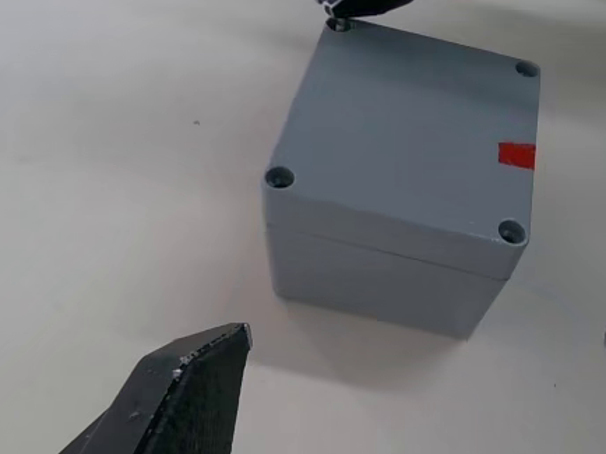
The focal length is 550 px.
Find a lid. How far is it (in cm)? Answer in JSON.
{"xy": [422, 134], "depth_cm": 15.8}
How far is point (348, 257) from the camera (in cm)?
16.1
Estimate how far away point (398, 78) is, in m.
0.169
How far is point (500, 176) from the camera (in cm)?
15.4
